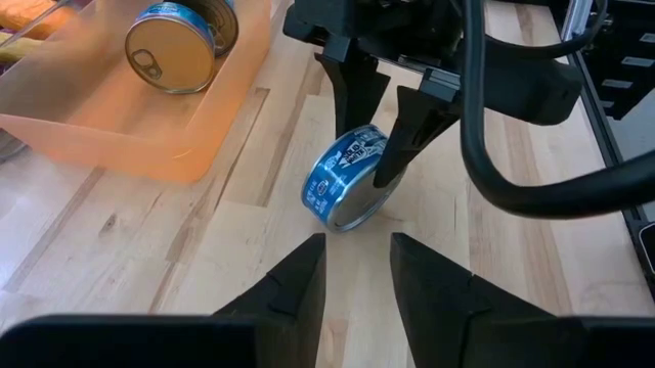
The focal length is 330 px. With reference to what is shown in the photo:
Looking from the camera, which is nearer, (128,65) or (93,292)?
(93,292)

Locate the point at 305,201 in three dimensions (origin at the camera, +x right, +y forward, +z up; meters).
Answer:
(-0.018, 0.245, -0.011)

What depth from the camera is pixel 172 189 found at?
303 millimetres

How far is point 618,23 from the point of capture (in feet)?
1.654

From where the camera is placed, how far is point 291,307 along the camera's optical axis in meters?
0.060

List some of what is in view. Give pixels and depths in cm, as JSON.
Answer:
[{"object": "can", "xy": [346, 184], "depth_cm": 22.0}]

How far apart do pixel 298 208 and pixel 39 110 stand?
27.4 centimetres

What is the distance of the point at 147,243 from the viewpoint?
0.893ft

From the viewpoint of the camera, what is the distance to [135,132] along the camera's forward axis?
34.2cm

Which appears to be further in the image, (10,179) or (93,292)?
(10,179)

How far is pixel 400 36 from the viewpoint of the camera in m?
0.188

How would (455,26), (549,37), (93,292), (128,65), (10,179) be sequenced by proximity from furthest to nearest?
(549,37) → (128,65) → (10,179) → (93,292) → (455,26)

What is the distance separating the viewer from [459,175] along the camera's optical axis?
32.0 cm

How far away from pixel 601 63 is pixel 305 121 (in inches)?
21.25

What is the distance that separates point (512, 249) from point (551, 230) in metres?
0.044

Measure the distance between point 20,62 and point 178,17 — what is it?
0.143 m

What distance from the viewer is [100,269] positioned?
0.850 ft

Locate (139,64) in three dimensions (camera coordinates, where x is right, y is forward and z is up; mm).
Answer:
(-200, 345, 129)
